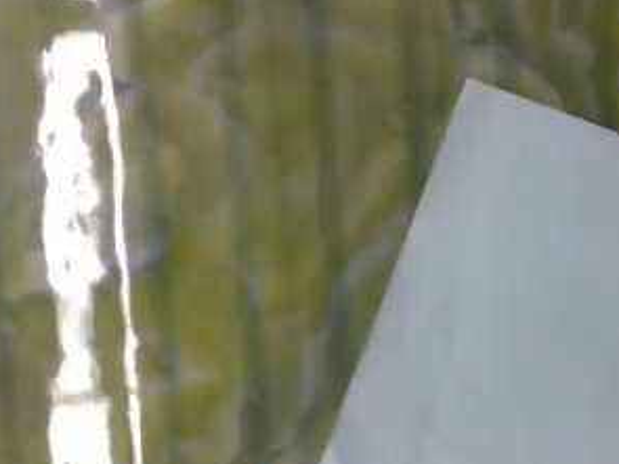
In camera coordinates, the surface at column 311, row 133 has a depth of 16.2 inches.
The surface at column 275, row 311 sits 16.7 inches from the camera.
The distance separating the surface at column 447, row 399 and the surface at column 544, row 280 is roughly 2.6 inches.
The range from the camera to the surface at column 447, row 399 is 15.9 inches.
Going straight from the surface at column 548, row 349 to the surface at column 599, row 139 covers 3.5 inches.
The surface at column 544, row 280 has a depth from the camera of 15.2 inches.
